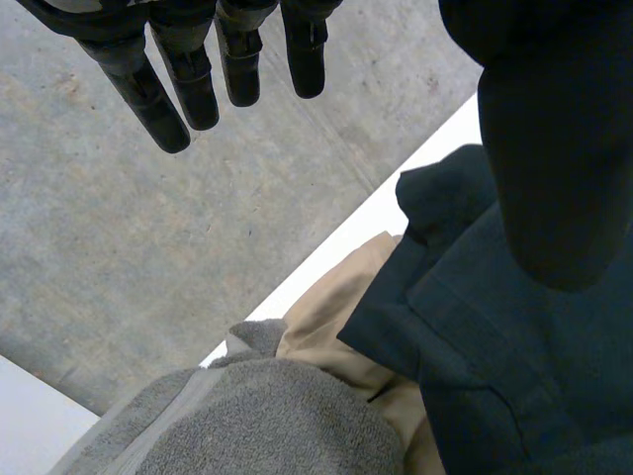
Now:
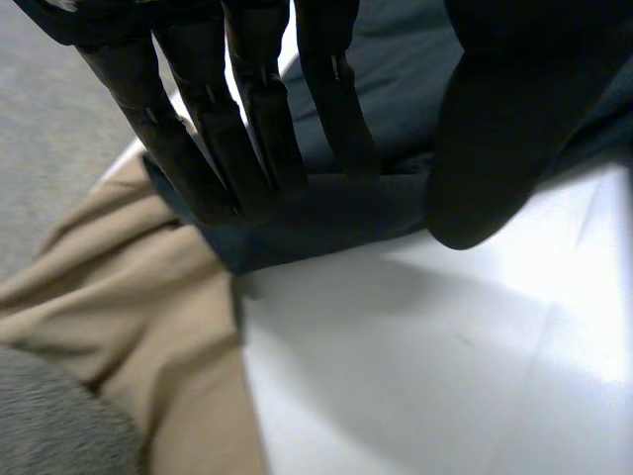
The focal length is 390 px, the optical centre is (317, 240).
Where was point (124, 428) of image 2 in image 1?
[399, 444]
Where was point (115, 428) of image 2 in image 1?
[395, 443]
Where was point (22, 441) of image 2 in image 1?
[348, 433]
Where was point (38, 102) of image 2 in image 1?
[301, 180]
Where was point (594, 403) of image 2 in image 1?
out of view
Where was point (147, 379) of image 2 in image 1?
[415, 416]
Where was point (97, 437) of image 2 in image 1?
[387, 445]
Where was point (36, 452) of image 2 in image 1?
[355, 442]
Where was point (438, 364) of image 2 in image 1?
out of view
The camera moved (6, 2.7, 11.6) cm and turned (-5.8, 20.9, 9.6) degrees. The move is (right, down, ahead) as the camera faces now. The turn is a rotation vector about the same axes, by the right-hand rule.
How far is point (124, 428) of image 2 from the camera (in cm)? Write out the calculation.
Same point in image 1: (399, 444)
Lens distortion: small
With the camera's turn undone = (399, 444) rotated by (5.8, -20.9, -9.6) degrees = (283, 388)
Parallax in x = 283 − 124 = 159 px
Pixels from centre = 283 − 317 = -34 px
Depth = (focal length × move right − pixels from centre × move ahead) ÷ parallax = (390 × 6 − (-34) × 11.6) ÷ 159 = (2340 − (-394.4)) ÷ 159 = 2734.4 ÷ 159 = 17.2 cm
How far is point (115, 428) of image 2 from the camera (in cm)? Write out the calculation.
Same point in image 1: (395, 443)
Lens distortion: small
With the camera's turn undone = (395, 443) rotated by (5.8, -20.9, -9.6) degrees = (279, 389)
Parallax in x = 279 − 115 = 164 px
Pixels from centre = 279 − 317 = -38 px
Depth = (focal length × move right − pixels from centre × move ahead) ÷ parallax = (390 × 6 − (-38) × 11.6) ÷ 164 = (2340 − (-440.8)) ÷ 164 = 2780.8 ÷ 164 = 17.0 cm
